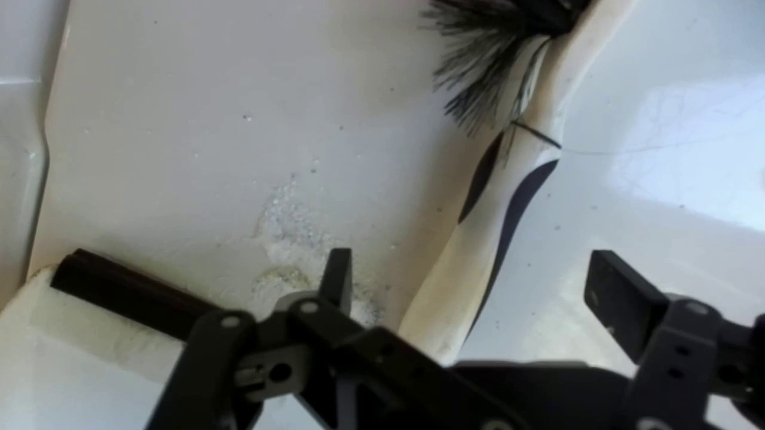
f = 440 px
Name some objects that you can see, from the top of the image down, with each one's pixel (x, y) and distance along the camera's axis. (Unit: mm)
1. black plastic part: [480, 178]; 172 mm
2. black plastic part: [528, 188]; 162 mm
3. black plastic part: [92, 278]; 180 mm
4. white brush: [441, 316]; 176 mm

